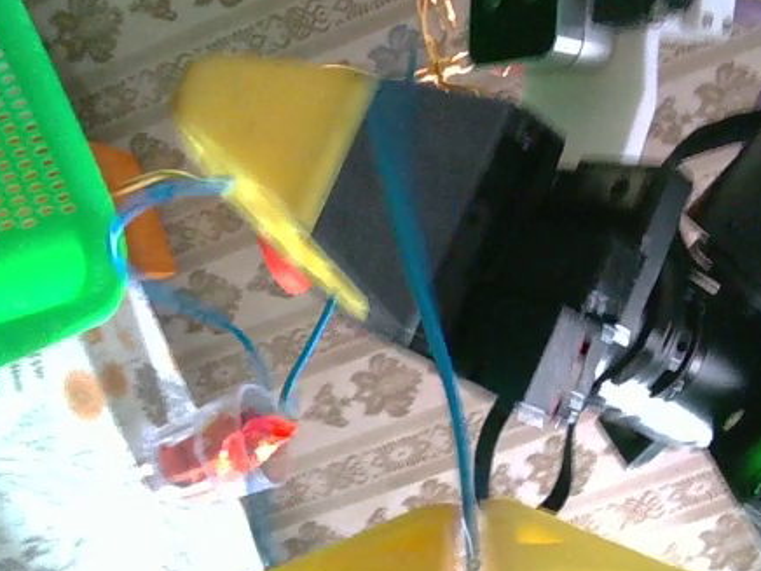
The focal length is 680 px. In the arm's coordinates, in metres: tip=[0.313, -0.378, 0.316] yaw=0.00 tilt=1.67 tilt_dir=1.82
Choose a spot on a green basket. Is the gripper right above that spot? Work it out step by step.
Green basket: pixel (4, 212)
Spot straight below the gripper: left of the picture
Error right in the picture ≈ -0.131 m (measured in the arm's xy plane; from this camera angle, the point appears right of the landing spot)
Error up in the picture ≈ 0.312 m
Picture right, in the arm's axes = (cos(yaw), sin(yaw)) = (cos(0.00), sin(0.00)) = (1.000, 0.000)
Picture up, in the arm's axes = (-sin(yaw), cos(yaw)) = (0.000, 1.000)
Move = error right · picture right + error up · picture up = -0.131 · (1.000, 0.000) + 0.312 · (0.000, 1.000) = (-0.131, 0.312) m
Goal = tip + move = (0.313, -0.378) + (-0.131, 0.312) = (0.182, -0.066) m
Length of the move = √((-0.131)² + 0.312²) = 0.338 m
Lined up (within 0.02 m)? 0.338 ≥ 0.02, so no
